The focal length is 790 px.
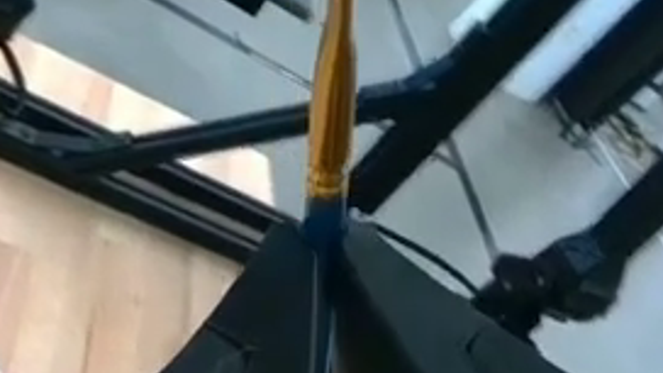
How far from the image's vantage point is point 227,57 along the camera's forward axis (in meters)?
2.847

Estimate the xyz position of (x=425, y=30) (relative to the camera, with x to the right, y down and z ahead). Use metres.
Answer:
(0.463, -0.793, 4.013)

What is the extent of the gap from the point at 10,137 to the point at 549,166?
3702 millimetres

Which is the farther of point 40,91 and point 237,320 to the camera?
point 40,91

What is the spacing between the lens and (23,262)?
555mm

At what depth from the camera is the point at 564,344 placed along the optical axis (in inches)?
108.78

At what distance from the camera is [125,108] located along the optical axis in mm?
744

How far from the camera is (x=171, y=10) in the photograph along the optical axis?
9.286ft

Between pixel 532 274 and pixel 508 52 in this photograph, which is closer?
pixel 508 52

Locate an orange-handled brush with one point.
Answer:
(325,71)

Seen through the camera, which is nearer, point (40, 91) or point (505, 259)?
point (40, 91)

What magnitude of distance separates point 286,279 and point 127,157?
562 millimetres

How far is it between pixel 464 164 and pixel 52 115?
290.6 cm

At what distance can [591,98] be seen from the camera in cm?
432.9

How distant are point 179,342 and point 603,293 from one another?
1.338 ft

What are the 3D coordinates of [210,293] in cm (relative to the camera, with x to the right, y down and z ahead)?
(-10.3, 8.9, 66.5)

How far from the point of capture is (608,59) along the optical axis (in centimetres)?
426.4

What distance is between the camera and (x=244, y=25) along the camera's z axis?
313.8cm
